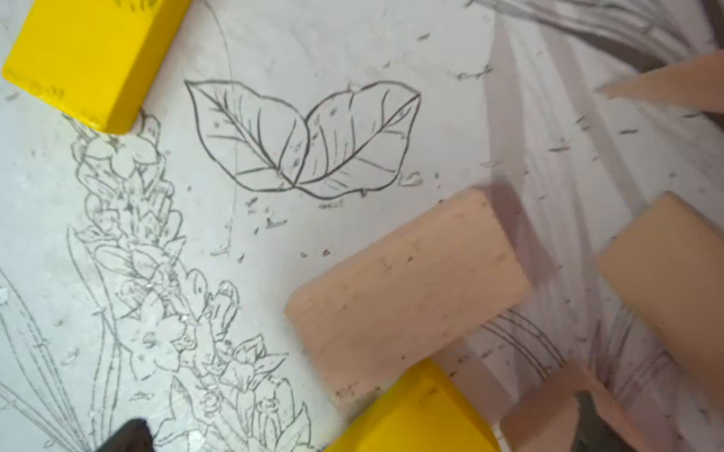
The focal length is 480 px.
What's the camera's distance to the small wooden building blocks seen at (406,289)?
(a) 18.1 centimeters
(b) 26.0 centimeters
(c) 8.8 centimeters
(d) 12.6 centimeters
(d)
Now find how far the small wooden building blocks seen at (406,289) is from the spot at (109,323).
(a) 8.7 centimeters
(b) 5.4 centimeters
(a)
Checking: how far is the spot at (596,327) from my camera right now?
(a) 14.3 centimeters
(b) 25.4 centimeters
(a)
